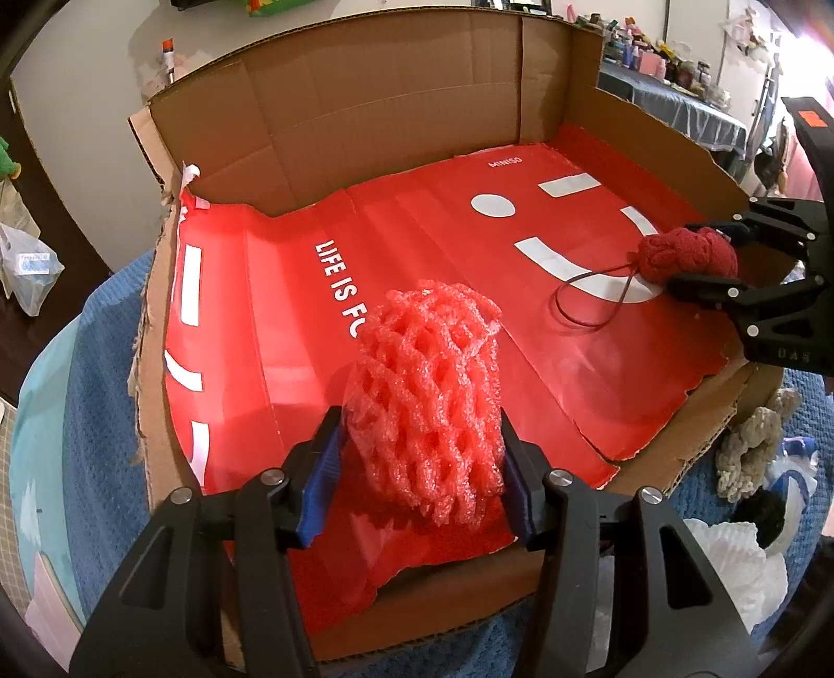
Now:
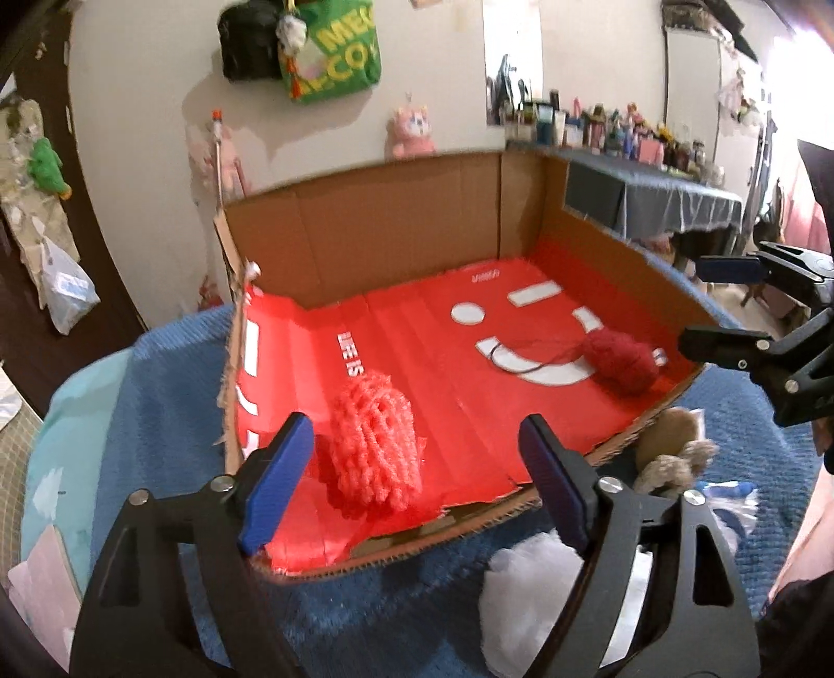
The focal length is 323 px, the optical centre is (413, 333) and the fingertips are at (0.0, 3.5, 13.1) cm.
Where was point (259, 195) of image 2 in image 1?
[195, 74]
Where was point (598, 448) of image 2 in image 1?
[693, 396]
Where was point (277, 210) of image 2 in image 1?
[220, 90]
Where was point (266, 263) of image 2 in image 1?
[210, 162]
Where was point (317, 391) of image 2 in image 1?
[292, 333]
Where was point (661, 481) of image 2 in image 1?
[759, 440]
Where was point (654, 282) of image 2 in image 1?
[710, 177]
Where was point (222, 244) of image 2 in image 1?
[143, 147]
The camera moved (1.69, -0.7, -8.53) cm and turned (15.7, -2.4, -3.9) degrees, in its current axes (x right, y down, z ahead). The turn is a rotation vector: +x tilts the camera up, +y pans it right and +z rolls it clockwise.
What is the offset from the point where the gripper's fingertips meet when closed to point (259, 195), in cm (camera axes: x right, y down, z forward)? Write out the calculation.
Same point in image 1: (195, 74)
Lens distortion: too large to triangulate
Estimated depth ≈ 24.5 cm
Right of the camera ≈ -13.7 cm
Down from the camera ≈ -12.2 cm
From the fingertips = (right, down, depth) − fingertips = (-13.7, -12.2, 24.5) − (0.0, 3.5, 13.1) = (-13.7, -15.7, 11.4) cm
If I closed now, would that point be between the fingertips? no
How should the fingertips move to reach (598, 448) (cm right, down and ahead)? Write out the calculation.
Same point in image 1: (693, 396)
Lens distortion: too large to triangulate
Estimated depth ≈ 17.3 cm
Right of the camera ≈ 11.9 cm
Down from the camera ≈ 7.4 cm
From the fingertips = (right, down, depth) − fingertips = (11.9, 7.4, 17.3) − (0.0, 3.5, 13.1) = (11.9, 3.9, 4.2) cm
If I closed now, would that point be between the fingertips? no
